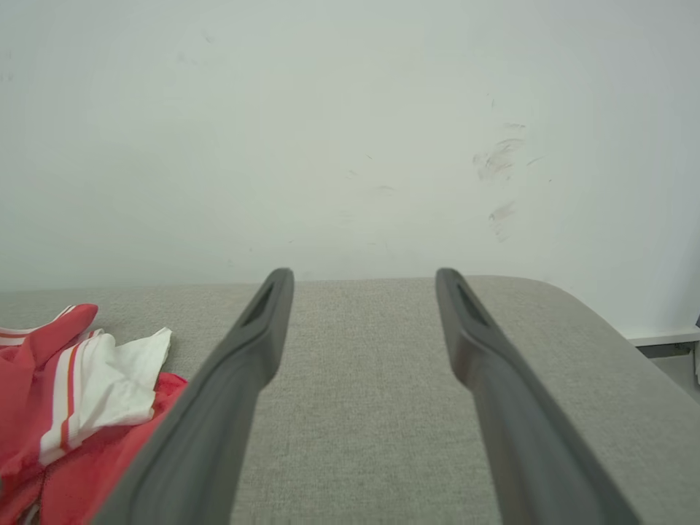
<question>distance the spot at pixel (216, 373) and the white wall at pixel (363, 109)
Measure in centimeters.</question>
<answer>52.4cm</answer>
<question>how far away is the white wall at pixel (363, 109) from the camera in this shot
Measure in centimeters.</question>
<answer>52.9cm</answer>
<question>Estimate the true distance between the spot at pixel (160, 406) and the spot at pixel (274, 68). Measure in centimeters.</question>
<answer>45.9cm</answer>
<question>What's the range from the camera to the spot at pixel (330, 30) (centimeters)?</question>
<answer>48.4cm</answer>
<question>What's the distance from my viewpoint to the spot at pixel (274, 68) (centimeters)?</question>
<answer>50.2cm</answer>
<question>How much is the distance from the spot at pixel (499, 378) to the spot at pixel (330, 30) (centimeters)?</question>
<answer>54.0cm</answer>
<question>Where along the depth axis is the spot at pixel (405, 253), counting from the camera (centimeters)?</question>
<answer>63.5cm</answer>
